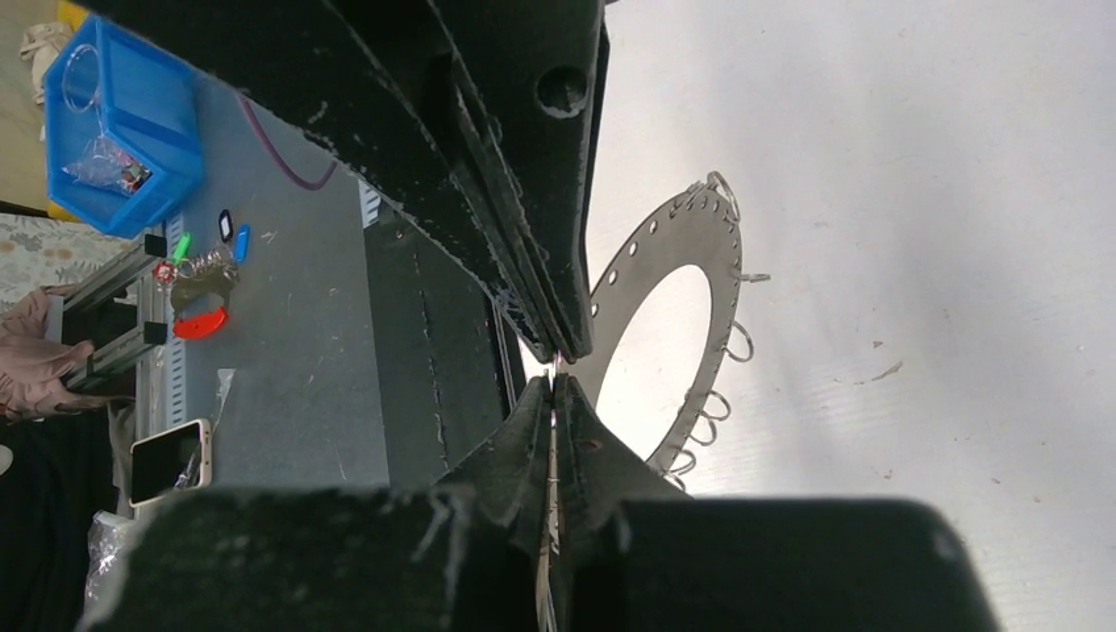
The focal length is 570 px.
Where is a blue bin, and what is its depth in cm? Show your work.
Position in the image: (121, 78)
Edges: (46, 129), (196, 125)
Span in pixels = sqrt((196 - 46)^2 + (129 - 125)^2) = 150 px
Actual span ≈ 19.2 cm
Depth = focal length * actual span / span in pixels = 570 * 19.2 / 150 = 73.0 cm
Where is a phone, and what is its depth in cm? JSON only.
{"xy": [173, 454], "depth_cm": 66.1}
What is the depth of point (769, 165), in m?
0.364
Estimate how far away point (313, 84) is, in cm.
7.3
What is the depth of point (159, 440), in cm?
68.4
